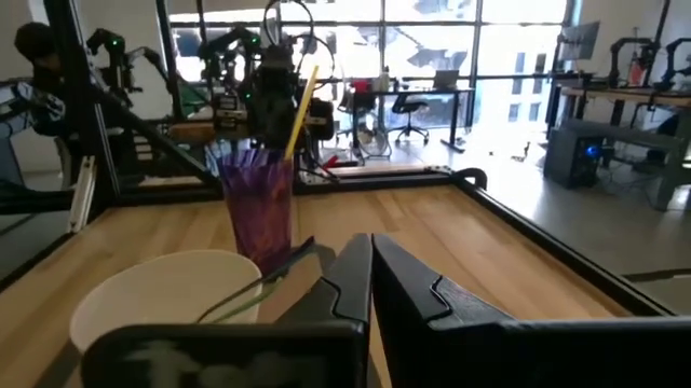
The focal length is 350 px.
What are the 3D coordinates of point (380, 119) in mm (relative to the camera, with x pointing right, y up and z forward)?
(475, 945, 4541)

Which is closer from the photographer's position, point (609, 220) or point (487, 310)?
point (487, 310)

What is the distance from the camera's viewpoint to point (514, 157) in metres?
3.995

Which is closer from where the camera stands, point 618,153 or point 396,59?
point 618,153

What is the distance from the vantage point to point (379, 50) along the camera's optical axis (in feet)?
14.650

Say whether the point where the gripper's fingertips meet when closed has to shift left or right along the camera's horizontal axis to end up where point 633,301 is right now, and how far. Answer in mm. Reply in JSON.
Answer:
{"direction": "right", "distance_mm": 302}

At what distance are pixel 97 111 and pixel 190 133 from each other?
1072 mm

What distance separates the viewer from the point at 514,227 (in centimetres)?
57.4

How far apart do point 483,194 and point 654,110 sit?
328.7 centimetres

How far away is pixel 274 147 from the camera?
1.679 feet

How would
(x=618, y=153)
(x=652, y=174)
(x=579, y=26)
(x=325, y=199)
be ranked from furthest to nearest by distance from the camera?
(x=579, y=26)
(x=618, y=153)
(x=652, y=174)
(x=325, y=199)

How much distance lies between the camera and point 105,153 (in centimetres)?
65.6

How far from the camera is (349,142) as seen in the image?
4.249 metres

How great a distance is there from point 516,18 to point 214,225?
4.915 m

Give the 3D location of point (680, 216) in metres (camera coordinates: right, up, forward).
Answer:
(2.449, -0.174, 2.528)

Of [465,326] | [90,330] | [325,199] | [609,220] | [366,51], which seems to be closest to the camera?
[465,326]

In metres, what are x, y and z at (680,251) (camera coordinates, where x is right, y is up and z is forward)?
(2.005, -0.355, 2.070)

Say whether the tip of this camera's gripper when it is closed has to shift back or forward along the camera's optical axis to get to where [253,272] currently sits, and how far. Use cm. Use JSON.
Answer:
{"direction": "forward", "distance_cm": 22.5}

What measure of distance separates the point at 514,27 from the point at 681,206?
2.772 meters

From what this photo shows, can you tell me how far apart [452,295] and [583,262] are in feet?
1.565

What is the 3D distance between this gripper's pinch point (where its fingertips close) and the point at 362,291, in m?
0.041

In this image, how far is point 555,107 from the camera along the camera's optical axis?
12.939 ft

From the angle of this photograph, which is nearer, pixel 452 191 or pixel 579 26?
pixel 452 191

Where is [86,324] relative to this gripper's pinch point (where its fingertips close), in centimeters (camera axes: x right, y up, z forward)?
(-21.9, -8.9, 17.3)

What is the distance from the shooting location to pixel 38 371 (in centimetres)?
31.7

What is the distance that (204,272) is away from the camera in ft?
1.191

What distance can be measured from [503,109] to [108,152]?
15.906ft
